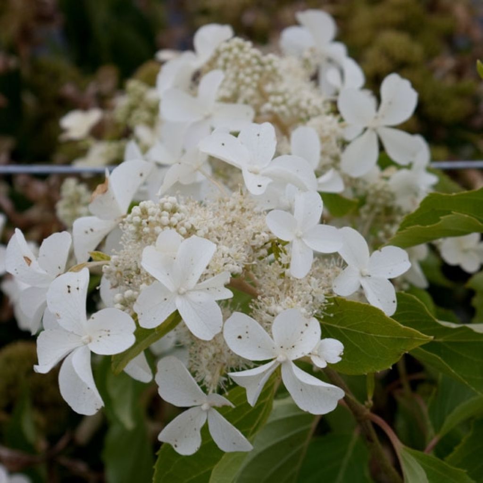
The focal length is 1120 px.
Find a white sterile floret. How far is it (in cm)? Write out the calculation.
Position in the image: (79, 339)
Endpoints: (77, 272), (81, 413)
Apparent size = √((81 - 77)² + (413 - 272)²) = 141 px
Actual size ≈ 4.0 cm
Depth = focal length × actual size / apparent size = 1120 × 4.0 / 141 = 31.8 cm
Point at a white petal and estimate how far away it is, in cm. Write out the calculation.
Position in the image: (79, 383)
Endpoints: (74, 350), (86, 415)
Apparent size = √((86 - 74)² + (415 - 350)²) = 66 px
Actual size ≈ 1.9 cm
Depth = focal length × actual size / apparent size = 1120 × 1.9 / 66 = 32.2 cm
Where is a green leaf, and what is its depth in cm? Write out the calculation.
Position in the image: (367, 337)
Endpoints: (322, 319), (407, 351)
Apparent size = √((407 - 322)² + (351 - 319)²) = 91 px
Actual size ≈ 2.7 cm
Depth = focal length × actual size / apparent size = 1120 × 2.7 / 91 = 33.2 cm
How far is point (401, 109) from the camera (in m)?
0.430
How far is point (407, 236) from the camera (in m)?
0.379
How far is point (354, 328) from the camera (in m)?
0.338
